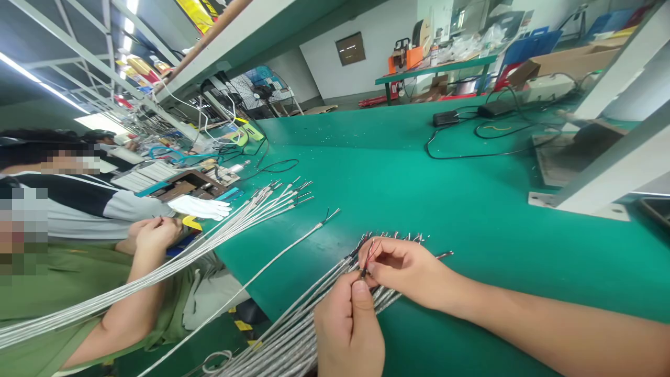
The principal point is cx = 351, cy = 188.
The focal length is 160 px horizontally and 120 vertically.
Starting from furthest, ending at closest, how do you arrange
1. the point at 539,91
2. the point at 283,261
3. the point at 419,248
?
the point at 539,91, the point at 283,261, the point at 419,248

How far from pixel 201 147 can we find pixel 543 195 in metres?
1.689

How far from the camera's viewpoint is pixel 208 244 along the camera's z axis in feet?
1.277

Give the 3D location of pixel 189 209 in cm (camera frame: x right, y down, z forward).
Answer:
(-45.5, 7.9, 46.1)

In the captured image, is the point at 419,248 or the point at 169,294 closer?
the point at 419,248

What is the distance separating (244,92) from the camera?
1.586 metres

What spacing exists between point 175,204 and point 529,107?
114.7 cm

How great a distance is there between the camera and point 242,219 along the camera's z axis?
0.441 meters

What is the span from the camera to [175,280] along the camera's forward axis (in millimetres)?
551

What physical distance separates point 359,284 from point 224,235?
396 millimetres

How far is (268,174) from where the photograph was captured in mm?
637

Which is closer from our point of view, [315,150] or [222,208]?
[222,208]

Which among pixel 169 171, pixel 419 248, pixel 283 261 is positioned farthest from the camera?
pixel 169 171

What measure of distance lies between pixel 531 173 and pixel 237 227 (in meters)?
0.693

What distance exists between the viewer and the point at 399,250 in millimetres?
197

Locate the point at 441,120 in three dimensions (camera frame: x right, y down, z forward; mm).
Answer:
(321, -324, 589)

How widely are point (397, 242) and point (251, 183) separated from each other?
0.608 m

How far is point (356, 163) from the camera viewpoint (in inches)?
20.09

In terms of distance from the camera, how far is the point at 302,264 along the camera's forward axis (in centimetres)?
29.8

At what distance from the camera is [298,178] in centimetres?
54.9

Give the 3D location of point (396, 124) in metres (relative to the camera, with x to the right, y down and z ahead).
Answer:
(0.195, -0.371, 0.723)

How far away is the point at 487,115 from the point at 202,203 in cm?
101.1
